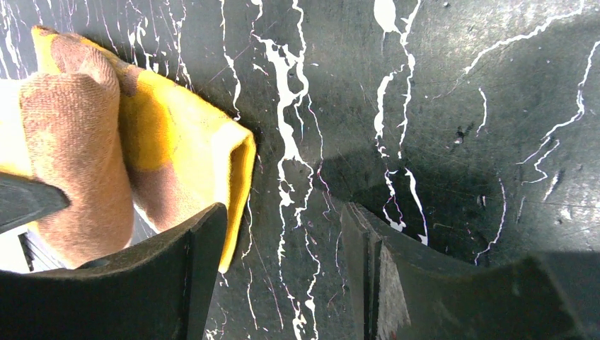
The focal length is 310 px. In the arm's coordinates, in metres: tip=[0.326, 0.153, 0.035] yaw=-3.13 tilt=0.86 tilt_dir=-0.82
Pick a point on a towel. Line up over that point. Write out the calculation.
Towel: at (148, 136)
Where the gripper would land: (309, 195)
Offset right in the image ≈ -0.124 m
Offset up in the image ≈ 0.022 m
Image right, in the arm's axes = (cos(yaw), sin(yaw)) = (cos(-3.13), sin(-3.13)) = (-1.000, -0.012)
Image up, in the arm's axes = (-sin(yaw), cos(yaw)) = (0.012, -1.000)
Move = offset right × image right + offset up × image up = -0.124 × (-1.000, -0.012) + 0.022 × (0.012, -1.000) = (0.124, -0.021) m
New position = tip + move = (0.326, 0.153) + (0.124, -0.021) = (0.450, 0.132) m
Distance to move = √(0.124² + (-0.021)²) = 0.126 m
Lined up already (within 0.02 m)? 0.126 ≥ 0.02, so no
